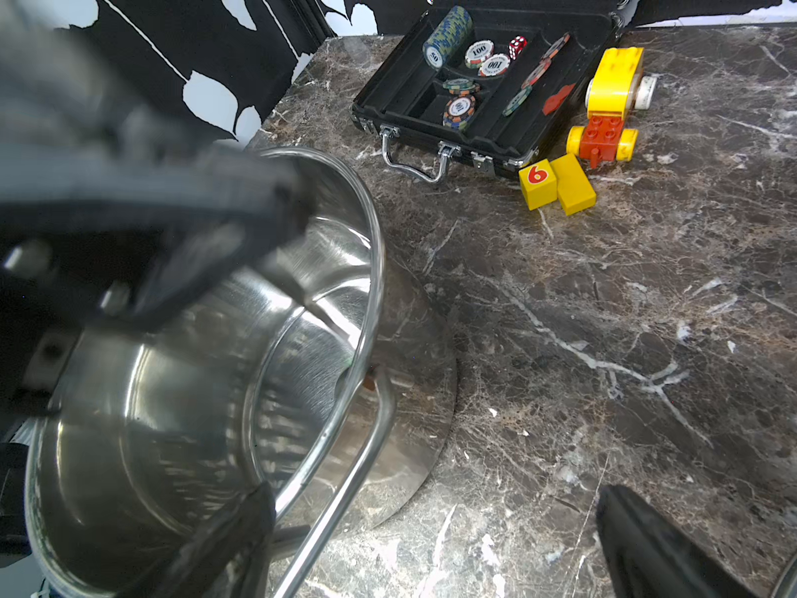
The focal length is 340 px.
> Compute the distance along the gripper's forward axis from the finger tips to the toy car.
About 11.2 inches.
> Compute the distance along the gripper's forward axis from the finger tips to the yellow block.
About 11.2 inches.
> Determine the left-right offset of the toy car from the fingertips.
Right: 6.3 inches.
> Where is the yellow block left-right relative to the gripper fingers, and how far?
Right: 4.0 inches.
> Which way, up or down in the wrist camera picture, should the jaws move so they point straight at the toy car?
Up.
